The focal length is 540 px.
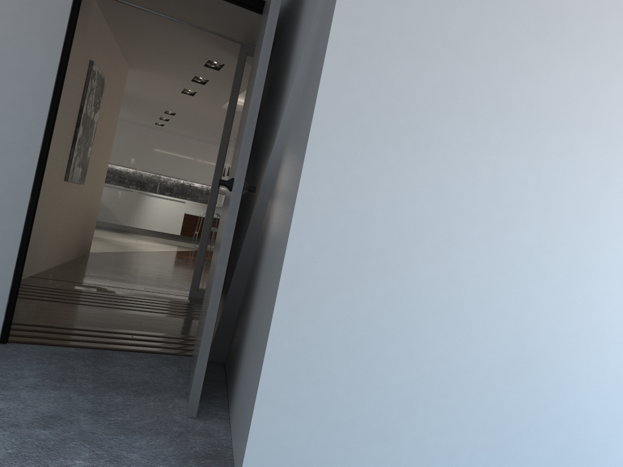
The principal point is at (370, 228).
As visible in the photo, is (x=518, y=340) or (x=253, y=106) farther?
(x=253, y=106)

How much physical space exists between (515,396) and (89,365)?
77.7 inches

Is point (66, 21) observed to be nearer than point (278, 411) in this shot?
No

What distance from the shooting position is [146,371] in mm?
2644

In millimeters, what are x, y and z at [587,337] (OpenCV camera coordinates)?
(825, 415, 2034)

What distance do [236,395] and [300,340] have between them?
652mm

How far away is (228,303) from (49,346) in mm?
920

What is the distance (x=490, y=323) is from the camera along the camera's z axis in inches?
74.9

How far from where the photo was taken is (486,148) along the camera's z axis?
1.87m

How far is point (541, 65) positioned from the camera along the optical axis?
6.34ft

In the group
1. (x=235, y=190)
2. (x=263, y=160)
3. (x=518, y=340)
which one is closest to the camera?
(x=518, y=340)

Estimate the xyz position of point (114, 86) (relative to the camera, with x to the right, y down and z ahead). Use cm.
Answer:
(-307, -171, 642)

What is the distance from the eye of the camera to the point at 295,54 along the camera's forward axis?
222 cm

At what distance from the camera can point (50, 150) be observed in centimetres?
438

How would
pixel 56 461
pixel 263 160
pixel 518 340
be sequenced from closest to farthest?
pixel 56 461, pixel 518 340, pixel 263 160

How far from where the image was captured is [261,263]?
7.42 ft

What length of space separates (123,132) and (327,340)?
12.3 meters

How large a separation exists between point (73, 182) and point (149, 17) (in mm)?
1807

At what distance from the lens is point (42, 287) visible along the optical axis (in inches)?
165

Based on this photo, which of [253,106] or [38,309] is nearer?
[253,106]

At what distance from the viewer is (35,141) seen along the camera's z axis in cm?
261

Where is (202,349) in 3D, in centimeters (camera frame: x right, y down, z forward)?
(-68, 49, 217)

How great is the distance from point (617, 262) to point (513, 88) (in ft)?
2.59
